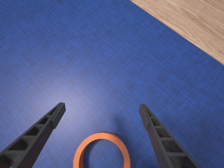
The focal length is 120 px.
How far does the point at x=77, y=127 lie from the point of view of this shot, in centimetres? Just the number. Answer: 23.8
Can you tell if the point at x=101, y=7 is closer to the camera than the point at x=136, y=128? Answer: nope
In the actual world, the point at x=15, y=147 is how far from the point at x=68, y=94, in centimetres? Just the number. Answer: 17.7
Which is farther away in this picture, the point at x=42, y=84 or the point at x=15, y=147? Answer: point at x=42, y=84
